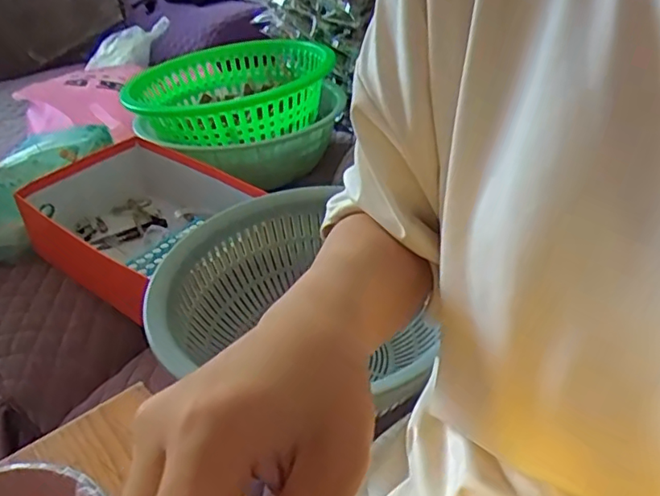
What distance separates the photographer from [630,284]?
0.21m

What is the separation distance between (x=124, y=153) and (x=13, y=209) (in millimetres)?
161

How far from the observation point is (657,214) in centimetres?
20.2

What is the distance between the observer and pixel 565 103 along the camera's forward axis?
21.4cm

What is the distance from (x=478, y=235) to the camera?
0.868 ft

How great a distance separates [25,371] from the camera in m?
0.64

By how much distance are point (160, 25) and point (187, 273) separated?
39.38 inches

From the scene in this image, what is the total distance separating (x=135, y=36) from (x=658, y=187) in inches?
51.88

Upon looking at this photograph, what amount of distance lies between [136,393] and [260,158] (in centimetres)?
43.6

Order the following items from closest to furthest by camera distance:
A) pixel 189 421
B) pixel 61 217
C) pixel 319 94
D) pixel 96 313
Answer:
pixel 189 421, pixel 96 313, pixel 61 217, pixel 319 94

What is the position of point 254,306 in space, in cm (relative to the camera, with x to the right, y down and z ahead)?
(-8.0, 6.2, 61.5)

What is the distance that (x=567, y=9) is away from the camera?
0.21 metres

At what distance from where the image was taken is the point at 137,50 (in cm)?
129.0

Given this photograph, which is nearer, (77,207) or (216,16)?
(77,207)

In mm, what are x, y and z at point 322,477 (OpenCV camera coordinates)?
(-2, 65, 163)

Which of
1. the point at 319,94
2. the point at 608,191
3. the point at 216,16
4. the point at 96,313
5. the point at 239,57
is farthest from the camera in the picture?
the point at 216,16

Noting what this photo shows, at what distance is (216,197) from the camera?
2.621 feet

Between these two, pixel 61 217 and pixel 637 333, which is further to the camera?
pixel 61 217

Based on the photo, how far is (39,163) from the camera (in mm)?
781

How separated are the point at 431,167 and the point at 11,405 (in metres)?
0.55

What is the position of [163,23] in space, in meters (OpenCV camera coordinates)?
(-0.389, -0.524, 1.347)

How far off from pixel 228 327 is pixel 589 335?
1.364ft

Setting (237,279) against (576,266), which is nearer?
(576,266)
